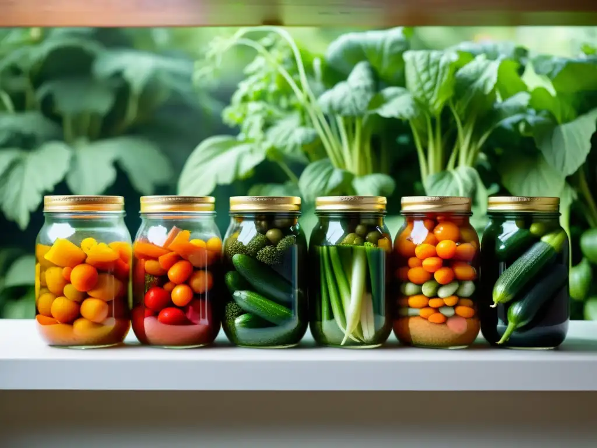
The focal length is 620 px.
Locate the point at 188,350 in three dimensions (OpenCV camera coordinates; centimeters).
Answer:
(-14, 16, 78)

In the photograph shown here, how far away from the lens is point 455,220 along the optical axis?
0.80 m

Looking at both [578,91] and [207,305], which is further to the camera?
[578,91]

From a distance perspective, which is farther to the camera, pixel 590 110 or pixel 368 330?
pixel 590 110

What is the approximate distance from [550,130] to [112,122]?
92 centimetres

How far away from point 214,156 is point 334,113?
0.27m

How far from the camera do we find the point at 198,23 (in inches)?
35.4

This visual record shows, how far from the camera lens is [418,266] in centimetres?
77

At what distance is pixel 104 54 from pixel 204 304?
821 mm

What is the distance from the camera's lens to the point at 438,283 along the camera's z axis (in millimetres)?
759

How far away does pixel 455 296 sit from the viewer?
2.50ft

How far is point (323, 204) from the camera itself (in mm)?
817

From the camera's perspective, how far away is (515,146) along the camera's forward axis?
124 centimetres

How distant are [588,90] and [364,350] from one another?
0.81 metres

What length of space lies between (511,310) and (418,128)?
0.56 meters

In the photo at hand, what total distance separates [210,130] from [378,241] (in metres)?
0.68

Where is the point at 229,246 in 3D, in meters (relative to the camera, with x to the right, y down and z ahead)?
(-0.09, 0.03, 0.80)

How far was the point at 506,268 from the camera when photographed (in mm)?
781

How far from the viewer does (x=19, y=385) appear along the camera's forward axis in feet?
2.34

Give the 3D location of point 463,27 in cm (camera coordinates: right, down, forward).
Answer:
(37, -44, 137)
